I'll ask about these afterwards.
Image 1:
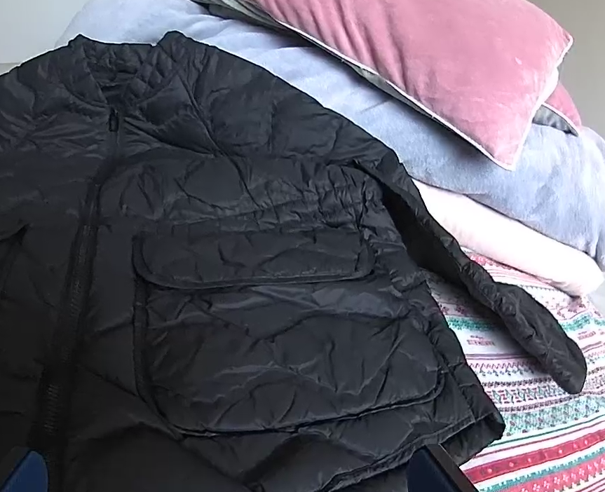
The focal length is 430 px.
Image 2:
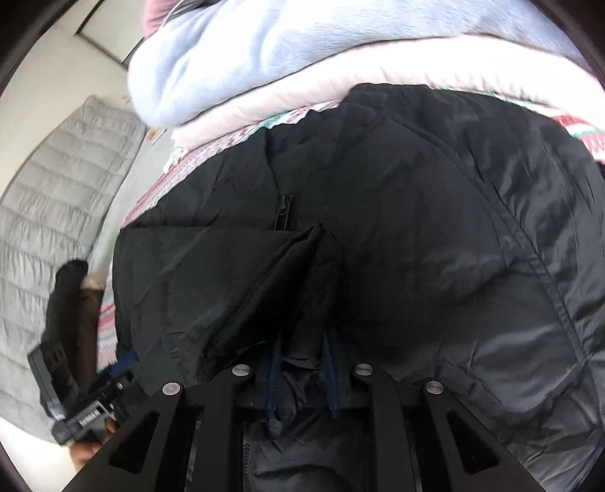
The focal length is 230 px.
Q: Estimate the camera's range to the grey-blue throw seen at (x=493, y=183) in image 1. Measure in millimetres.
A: It's 503mm away.
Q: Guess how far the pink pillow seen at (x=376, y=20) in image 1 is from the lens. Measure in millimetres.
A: Estimated at 489mm.
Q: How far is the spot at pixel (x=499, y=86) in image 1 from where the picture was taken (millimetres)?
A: It's about 455mm away.
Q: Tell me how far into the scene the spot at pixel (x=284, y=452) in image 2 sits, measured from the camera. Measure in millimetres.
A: Close to 120mm.
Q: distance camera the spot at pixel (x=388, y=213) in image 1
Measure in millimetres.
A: Around 428mm.
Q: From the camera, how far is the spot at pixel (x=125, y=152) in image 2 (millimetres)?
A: Close to 968mm.
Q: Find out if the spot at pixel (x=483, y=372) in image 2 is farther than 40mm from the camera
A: yep
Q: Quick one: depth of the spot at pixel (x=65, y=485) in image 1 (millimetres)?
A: 152mm from the camera.
